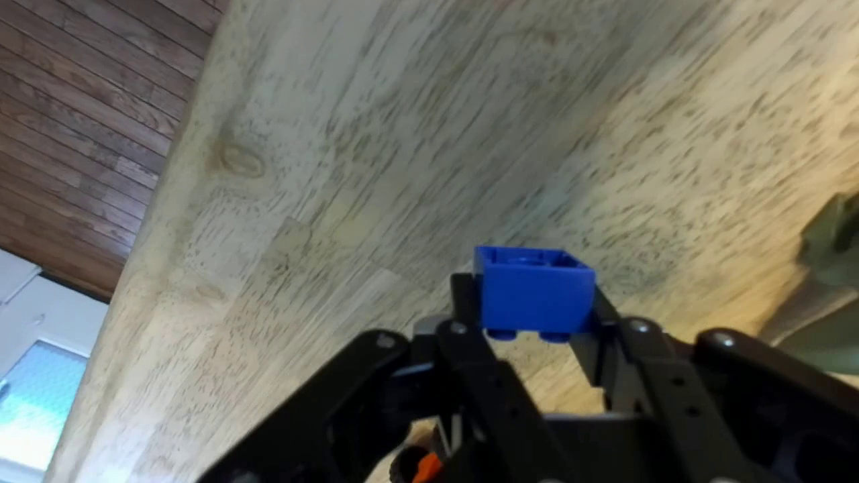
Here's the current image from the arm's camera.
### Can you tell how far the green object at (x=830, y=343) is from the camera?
Looks like 168 millimetres.

